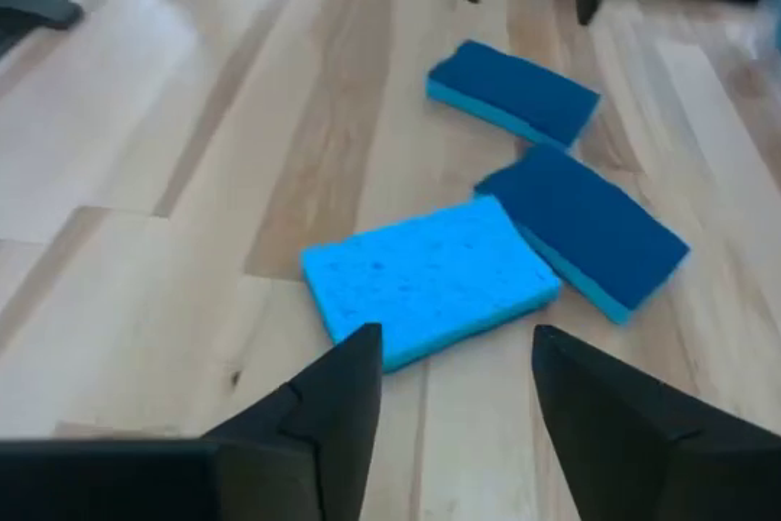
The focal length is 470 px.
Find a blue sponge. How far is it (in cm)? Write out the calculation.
Location: (611, 251)
Edge pixels: (514, 164), (655, 288)
Size in the image = sqrt((655 - 514)^2 + (288 - 164)^2) = 188 px
Physical size: about 10.1 cm
Distance from the camera = focal length * physical size / size in the image = 470 * 10.1 / 188 = 25.2 cm
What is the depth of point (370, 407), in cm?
8.9
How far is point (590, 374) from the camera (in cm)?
7.9
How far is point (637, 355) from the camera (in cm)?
22.4
